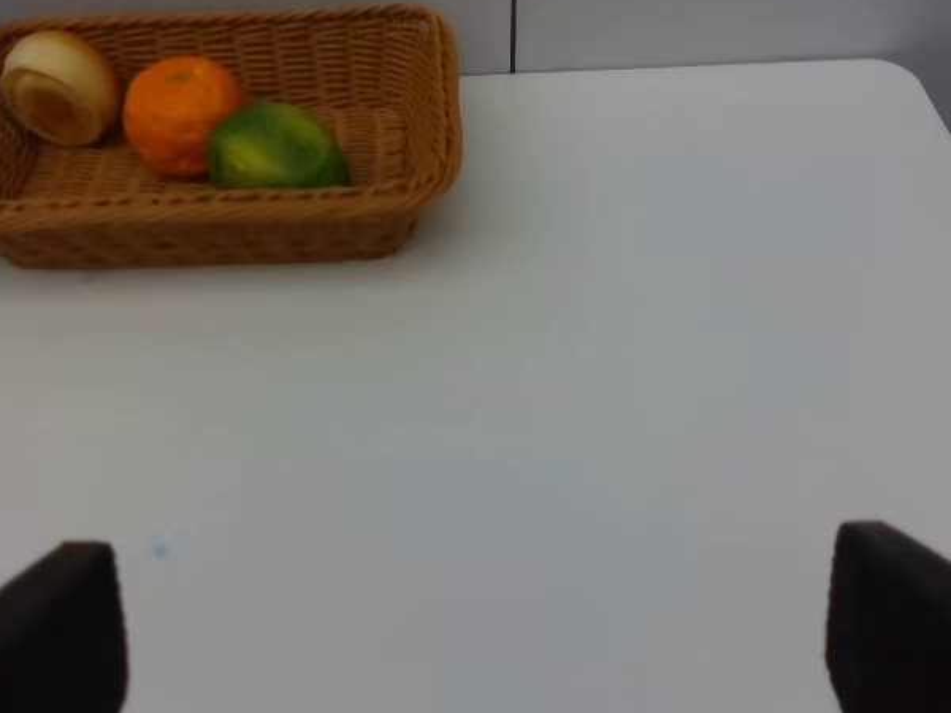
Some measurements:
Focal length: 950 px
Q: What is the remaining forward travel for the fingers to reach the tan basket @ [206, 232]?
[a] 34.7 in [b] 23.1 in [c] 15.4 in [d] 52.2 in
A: c
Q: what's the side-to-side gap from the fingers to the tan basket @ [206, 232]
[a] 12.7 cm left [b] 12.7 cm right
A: a
